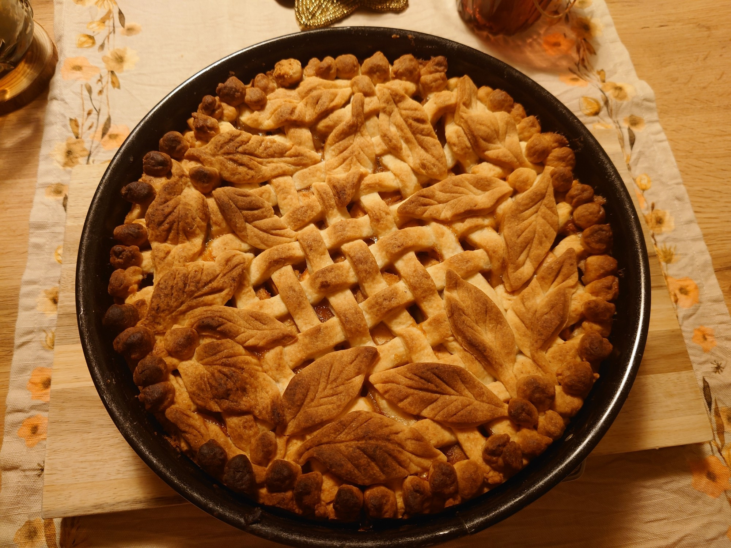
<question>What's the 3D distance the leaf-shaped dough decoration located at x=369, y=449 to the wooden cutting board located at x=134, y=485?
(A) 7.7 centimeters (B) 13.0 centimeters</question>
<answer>(B)</answer>
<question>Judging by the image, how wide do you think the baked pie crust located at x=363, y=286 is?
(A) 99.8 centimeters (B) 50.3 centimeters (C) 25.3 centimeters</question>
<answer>(C)</answer>
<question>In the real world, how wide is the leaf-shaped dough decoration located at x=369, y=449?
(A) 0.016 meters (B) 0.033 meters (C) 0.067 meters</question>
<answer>(B)</answer>
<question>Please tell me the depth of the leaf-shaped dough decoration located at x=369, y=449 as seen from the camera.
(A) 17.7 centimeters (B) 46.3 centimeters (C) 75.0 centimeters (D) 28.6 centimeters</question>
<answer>(D)</answer>
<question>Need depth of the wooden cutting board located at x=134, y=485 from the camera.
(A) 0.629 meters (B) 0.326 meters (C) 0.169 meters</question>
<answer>(B)</answer>
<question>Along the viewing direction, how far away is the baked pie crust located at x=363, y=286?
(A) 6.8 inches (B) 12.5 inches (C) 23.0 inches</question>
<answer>(B)</answer>
